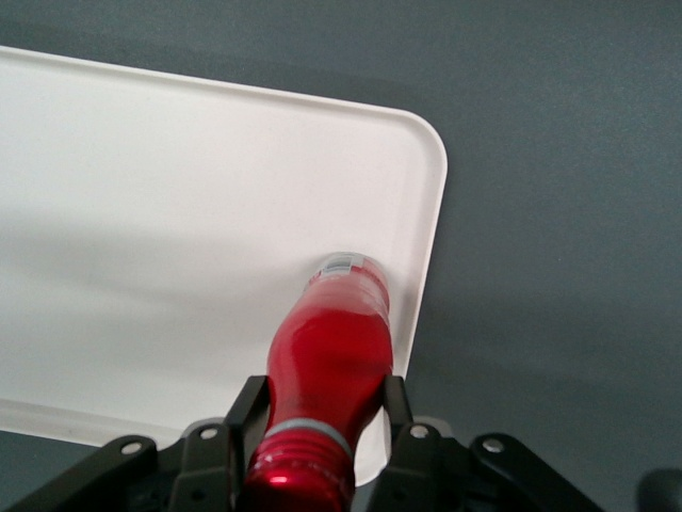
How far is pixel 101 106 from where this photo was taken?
0.269 m

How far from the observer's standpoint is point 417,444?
0.101 meters

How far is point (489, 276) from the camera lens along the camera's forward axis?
28.3cm

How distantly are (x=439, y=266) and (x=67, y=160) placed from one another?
263 mm

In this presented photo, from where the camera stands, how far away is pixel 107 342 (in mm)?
298

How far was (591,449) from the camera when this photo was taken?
11.95 inches

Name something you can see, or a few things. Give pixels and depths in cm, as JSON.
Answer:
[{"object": "small slim red coke bottle", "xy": [333, 353], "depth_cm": 14.1}]

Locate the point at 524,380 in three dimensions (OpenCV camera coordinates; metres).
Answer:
(0.129, 0.090, 0.296)

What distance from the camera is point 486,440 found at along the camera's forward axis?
0.338 feet

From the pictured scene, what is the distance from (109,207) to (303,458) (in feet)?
0.822

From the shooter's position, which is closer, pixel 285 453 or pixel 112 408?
pixel 285 453

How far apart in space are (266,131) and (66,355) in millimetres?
222

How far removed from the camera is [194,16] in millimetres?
259

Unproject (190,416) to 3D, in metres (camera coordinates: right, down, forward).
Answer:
(-0.117, 0.120, 0.307)

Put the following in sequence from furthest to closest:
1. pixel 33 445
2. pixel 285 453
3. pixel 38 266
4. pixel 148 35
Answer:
pixel 33 445
pixel 38 266
pixel 148 35
pixel 285 453

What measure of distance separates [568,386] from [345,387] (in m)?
0.238

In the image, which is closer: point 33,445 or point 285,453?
point 285,453

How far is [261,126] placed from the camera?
0.268 metres
